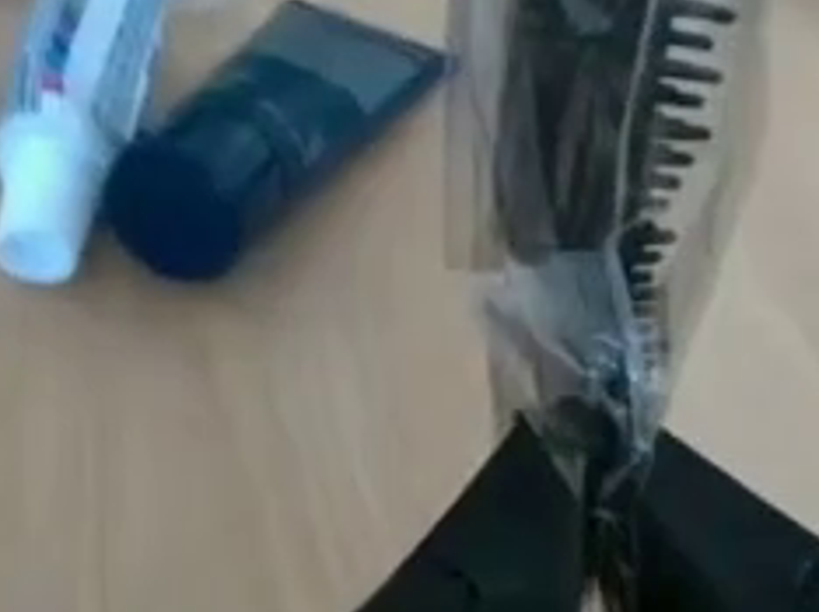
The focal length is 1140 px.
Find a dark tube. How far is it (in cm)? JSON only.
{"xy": [260, 134], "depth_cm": 21.7}
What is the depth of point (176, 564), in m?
0.176
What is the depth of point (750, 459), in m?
0.210
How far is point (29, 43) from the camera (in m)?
0.227
